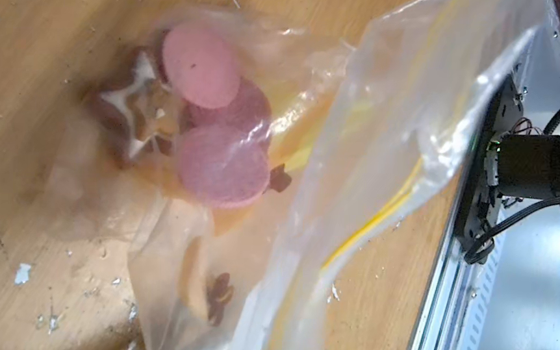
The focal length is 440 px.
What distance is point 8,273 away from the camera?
0.166 m

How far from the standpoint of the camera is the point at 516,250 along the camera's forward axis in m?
0.578

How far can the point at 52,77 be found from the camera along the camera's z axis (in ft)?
0.553

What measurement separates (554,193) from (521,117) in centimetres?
13.7

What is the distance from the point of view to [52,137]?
6.77 inches

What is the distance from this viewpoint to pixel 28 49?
0.161 metres

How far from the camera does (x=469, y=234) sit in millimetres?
454

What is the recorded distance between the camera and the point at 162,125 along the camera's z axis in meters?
0.198

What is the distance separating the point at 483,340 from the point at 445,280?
118mm

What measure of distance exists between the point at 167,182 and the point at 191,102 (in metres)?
0.037

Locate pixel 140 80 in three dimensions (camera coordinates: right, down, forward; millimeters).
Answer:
(-64, -41, 193)

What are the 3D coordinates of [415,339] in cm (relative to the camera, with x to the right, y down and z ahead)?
(11.7, 13.3, 40.6)

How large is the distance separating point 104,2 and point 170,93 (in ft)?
0.153

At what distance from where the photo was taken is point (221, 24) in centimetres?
22.2

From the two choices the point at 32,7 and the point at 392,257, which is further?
the point at 392,257

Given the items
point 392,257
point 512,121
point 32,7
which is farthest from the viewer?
point 512,121

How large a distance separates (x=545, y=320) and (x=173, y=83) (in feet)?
2.308

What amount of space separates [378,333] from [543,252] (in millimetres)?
430

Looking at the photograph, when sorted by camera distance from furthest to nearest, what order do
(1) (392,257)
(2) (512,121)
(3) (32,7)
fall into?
(2) (512,121) > (1) (392,257) > (3) (32,7)

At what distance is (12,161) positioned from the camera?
162 mm

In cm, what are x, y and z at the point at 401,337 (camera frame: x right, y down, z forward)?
(10.2, 12.7, 39.3)

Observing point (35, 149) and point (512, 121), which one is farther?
point (512, 121)
